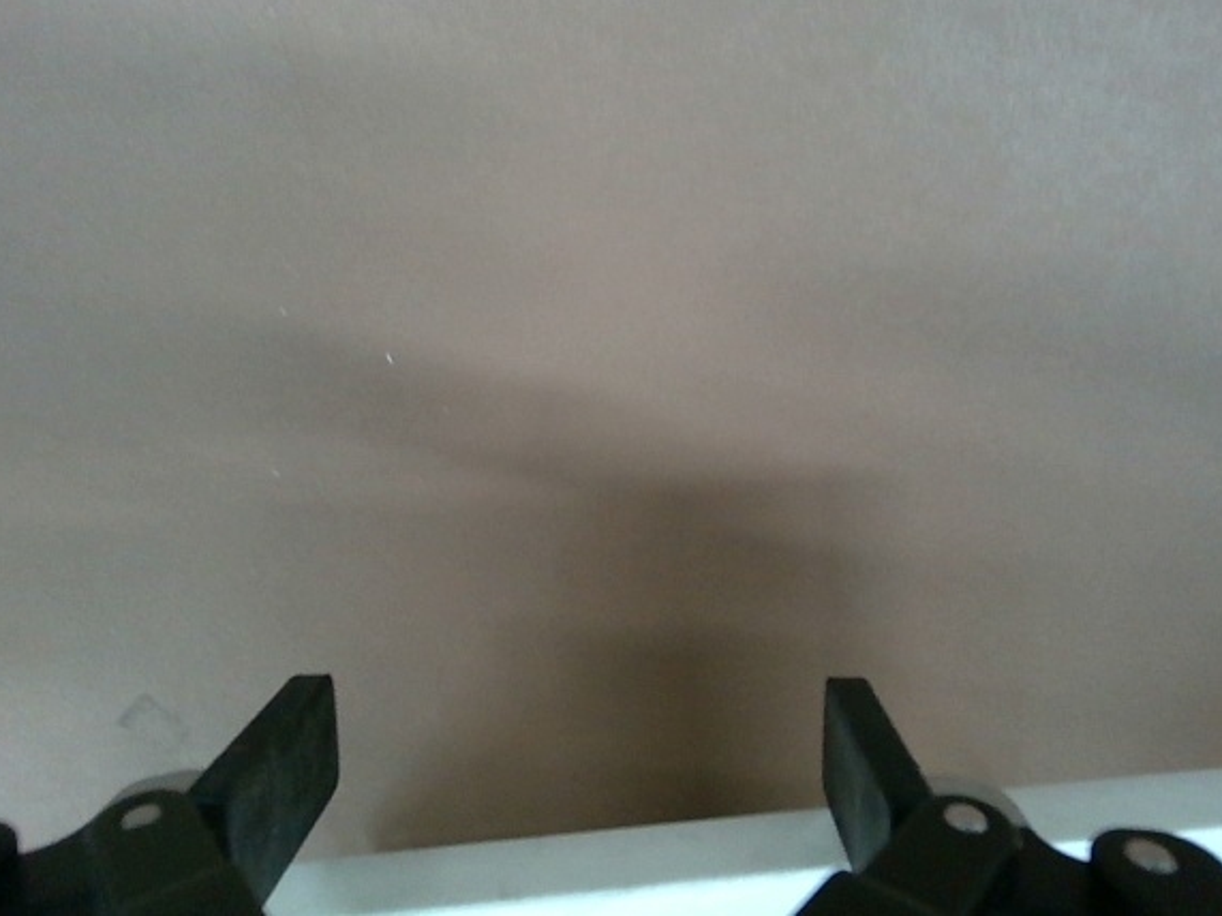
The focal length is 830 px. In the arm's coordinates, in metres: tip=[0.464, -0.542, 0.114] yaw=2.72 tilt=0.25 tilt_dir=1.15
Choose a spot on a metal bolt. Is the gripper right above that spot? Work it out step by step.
Metal bolt: pixel (1146, 852)
Going straight down, the gripper lands at: (599, 473)
Error right in the image ≈ 0.072 m
Error up in the image ≈ 0.031 m, ignoring height (the point only appears below the landing spot because of the viewpoint)
Image right, in the arm's axes = (cos(yaw), sin(yaw)) = (cos(2.72), sin(2.72)) = (-0.912, 0.409)
Image up, in the arm's axes = (-sin(yaw), cos(yaw)) = (-0.409, -0.912)
Move = error right * image right + error up * image up = 0.072 * (-0.912, 0.409) + 0.031 * (-0.409, -0.912) = (-0.078, 0.001) m
Goal = tip + move = (0.464, -0.542) + (-0.078, 0.001) = (0.386, -0.541) m
Distance to move = sqrt((-0.078)^2 + 0.001^2) = 0.078 m
Lined up (within 0.02 m)? 0.078 >= 0.02, so no
